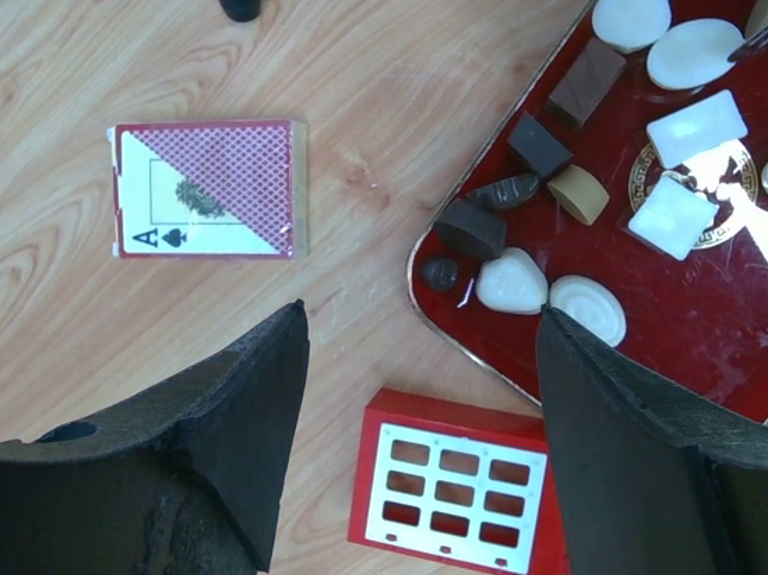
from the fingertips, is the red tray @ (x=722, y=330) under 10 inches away yes
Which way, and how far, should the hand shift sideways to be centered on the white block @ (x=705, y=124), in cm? right 11.8 centimeters
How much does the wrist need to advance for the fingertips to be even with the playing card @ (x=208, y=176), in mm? 123 millimeters
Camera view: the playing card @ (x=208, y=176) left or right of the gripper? left
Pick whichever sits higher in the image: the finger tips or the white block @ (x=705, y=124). the white block @ (x=705, y=124)
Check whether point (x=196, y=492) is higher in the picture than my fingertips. no
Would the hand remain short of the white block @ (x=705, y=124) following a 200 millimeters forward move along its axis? no
